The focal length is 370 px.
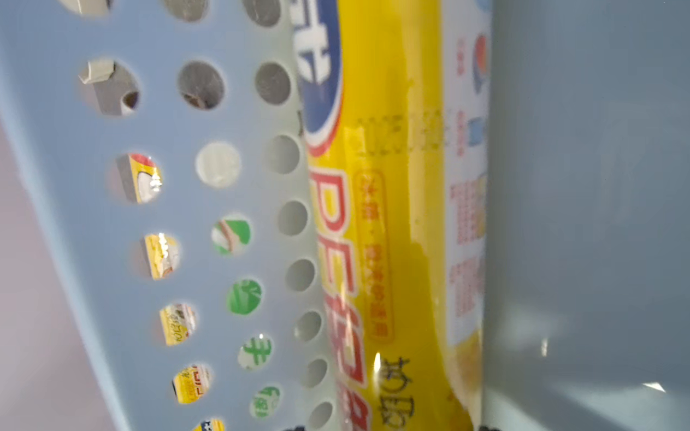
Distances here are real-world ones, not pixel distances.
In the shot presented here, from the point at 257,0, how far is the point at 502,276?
0.080 meters

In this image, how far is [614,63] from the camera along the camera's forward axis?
63mm

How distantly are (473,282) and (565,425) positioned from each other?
0.048 metres

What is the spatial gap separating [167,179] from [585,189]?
0.274 feet

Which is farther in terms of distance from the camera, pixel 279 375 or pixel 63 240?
pixel 279 375

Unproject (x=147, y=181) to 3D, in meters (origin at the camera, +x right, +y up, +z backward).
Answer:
(-0.038, 0.006, -0.077)

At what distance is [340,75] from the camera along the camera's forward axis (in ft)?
0.208

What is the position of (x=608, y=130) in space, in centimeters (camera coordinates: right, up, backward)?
(5.0, 1.5, -6.5)

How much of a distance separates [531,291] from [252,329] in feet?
0.226

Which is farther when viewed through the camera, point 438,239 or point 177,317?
point 177,317

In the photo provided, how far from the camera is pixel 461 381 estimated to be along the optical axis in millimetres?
74

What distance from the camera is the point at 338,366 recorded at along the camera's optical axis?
0.082 m

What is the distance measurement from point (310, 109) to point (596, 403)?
87 mm

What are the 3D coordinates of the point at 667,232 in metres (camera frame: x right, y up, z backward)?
(0.059, -0.003, -0.061)

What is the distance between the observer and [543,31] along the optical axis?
0.235ft

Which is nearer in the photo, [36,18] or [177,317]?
[36,18]

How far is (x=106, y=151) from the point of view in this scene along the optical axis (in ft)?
0.238

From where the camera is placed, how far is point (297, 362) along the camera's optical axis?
0.331 feet

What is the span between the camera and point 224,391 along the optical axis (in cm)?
9.1

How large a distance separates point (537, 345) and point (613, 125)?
50 mm

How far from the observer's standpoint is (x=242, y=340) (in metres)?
0.091
